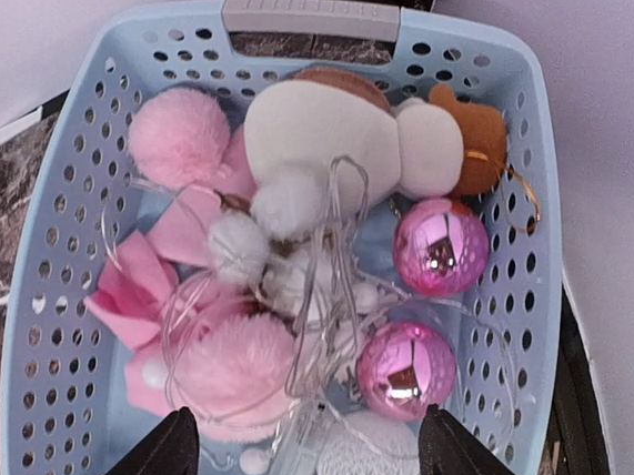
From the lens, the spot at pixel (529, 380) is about 117 mm away.
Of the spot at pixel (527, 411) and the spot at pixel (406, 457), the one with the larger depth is the spot at pixel (406, 457).
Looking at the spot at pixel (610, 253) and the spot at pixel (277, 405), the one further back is the spot at pixel (610, 253).
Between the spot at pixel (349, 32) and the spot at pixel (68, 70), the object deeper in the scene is the spot at pixel (68, 70).
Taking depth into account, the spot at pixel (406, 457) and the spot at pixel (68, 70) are 355 mm apart.
